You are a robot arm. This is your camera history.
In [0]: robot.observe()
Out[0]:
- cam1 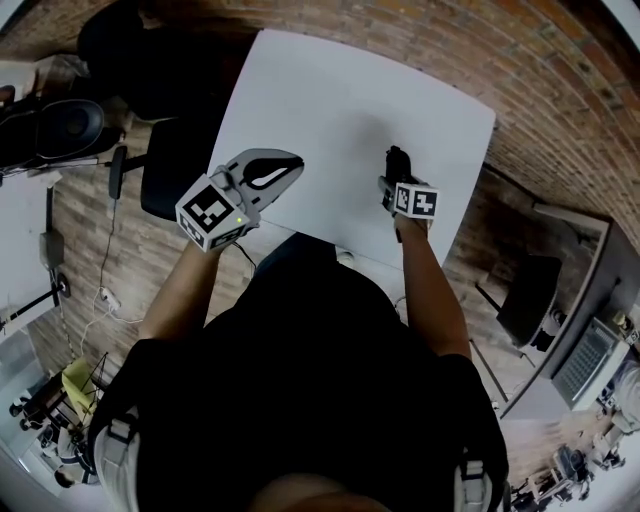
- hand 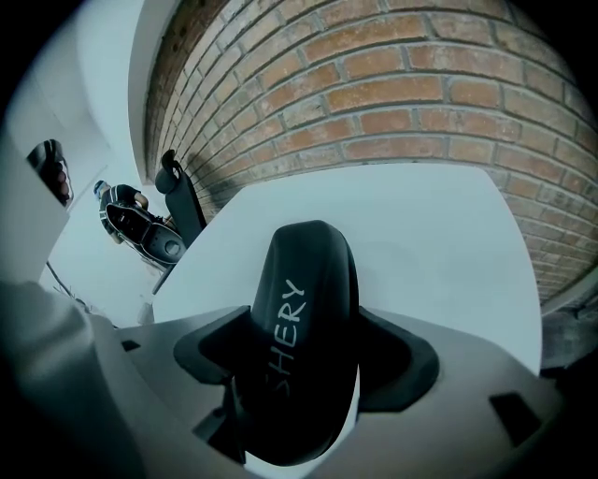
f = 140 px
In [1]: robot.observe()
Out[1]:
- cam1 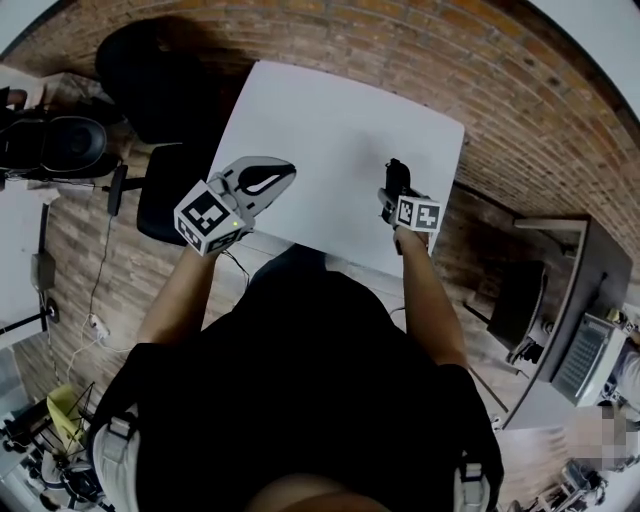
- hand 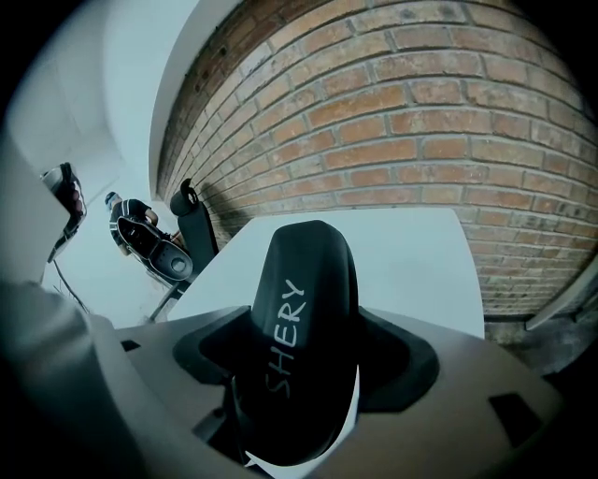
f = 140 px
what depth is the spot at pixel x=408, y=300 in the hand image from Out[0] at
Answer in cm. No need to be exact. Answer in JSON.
{"value_cm": 13}
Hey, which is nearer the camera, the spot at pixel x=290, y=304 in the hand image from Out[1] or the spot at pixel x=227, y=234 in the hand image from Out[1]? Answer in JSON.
{"value": "spot at pixel x=290, y=304 in the hand image from Out[1]"}
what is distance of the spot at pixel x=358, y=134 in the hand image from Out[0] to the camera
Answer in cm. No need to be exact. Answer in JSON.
{"value_cm": 26}
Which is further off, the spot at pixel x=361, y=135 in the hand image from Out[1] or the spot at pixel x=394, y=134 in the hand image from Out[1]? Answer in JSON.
{"value": "spot at pixel x=361, y=135 in the hand image from Out[1]"}
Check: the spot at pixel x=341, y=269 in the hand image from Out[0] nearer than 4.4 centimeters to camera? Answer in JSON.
{"value": false}
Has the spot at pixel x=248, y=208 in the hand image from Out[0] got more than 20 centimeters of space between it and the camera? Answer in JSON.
{"value": true}
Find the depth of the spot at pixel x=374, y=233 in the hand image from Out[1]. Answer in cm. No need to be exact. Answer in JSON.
{"value_cm": 33}
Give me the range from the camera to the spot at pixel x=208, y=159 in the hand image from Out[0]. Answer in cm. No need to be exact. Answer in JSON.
{"value_cm": 56}
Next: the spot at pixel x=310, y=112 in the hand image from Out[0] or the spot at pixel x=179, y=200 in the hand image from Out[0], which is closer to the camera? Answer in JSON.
{"value": "spot at pixel x=310, y=112 in the hand image from Out[0]"}
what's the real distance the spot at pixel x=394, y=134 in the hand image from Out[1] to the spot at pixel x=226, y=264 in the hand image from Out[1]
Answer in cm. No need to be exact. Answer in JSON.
{"value_cm": 64}
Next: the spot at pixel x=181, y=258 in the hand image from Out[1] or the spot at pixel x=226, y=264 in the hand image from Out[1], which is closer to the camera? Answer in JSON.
{"value": "spot at pixel x=226, y=264 in the hand image from Out[1]"}
